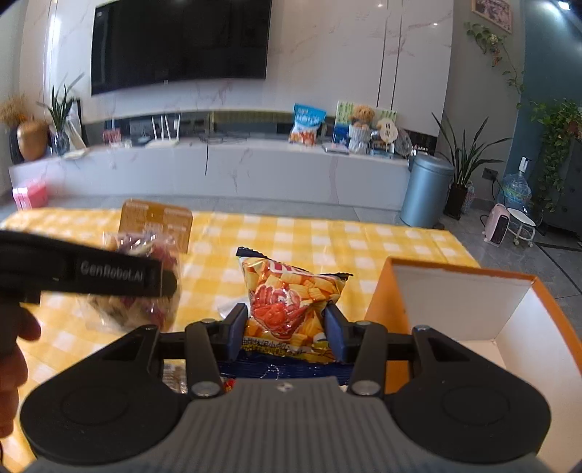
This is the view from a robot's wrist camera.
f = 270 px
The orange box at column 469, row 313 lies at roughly 0.258 metres from the camera.
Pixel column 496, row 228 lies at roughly 1.299 metres from the camera.
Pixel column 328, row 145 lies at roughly 1.570 metres from the camera.
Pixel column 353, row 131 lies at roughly 1.502 metres from the camera.
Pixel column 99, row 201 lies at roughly 1.484 metres from the camera.
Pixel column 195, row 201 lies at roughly 1.531 metres from the camera.
